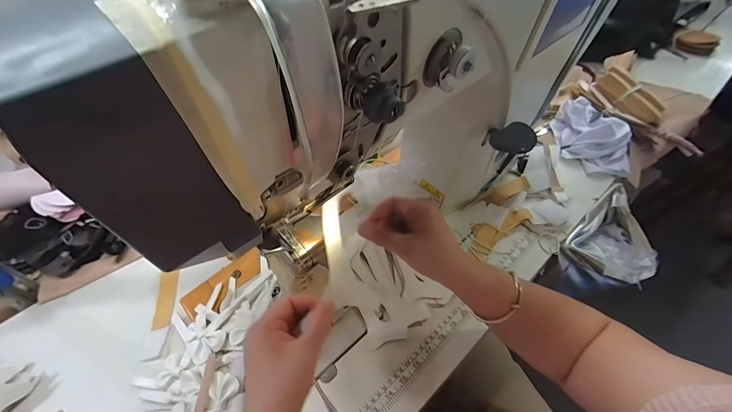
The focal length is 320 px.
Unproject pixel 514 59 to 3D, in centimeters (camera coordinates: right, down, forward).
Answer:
(14.1, -13.8, 30.1)

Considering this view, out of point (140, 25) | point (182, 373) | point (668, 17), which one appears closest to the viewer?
point (140, 25)

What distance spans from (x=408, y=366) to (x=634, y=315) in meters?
1.173

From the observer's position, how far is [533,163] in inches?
23.86

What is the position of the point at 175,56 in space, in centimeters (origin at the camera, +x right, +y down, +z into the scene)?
(-7.2, -5.6, 11.9)

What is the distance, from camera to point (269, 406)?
250 millimetres

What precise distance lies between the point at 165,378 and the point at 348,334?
24.4 centimetres

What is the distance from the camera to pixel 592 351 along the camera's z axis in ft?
1.042

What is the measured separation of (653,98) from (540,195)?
14.11 inches

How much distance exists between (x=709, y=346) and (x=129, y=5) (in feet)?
5.237

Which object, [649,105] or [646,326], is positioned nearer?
[649,105]

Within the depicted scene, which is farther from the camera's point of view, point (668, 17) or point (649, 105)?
point (668, 17)

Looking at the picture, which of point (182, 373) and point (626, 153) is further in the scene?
point (626, 153)

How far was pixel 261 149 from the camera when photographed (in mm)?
169

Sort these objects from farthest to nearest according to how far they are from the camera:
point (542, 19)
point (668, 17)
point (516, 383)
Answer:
point (668, 17)
point (516, 383)
point (542, 19)

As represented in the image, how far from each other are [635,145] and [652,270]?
253mm

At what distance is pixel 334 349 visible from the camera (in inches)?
17.22

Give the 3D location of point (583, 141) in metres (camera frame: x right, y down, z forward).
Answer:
(0.430, -0.128, 0.627)

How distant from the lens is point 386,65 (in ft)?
0.627

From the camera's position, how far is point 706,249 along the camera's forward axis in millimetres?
1179

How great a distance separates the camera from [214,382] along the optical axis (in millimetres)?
389

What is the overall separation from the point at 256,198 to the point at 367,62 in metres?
0.100

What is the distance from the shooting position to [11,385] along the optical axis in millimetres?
415
